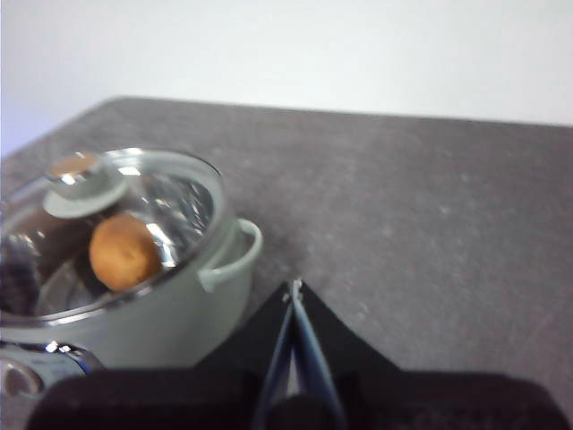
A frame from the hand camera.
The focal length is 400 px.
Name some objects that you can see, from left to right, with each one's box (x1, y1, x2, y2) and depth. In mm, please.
glass pot lid: [0, 148, 227, 326]; 402 mm
orange round fruit: [90, 213, 161, 291]; 384 mm

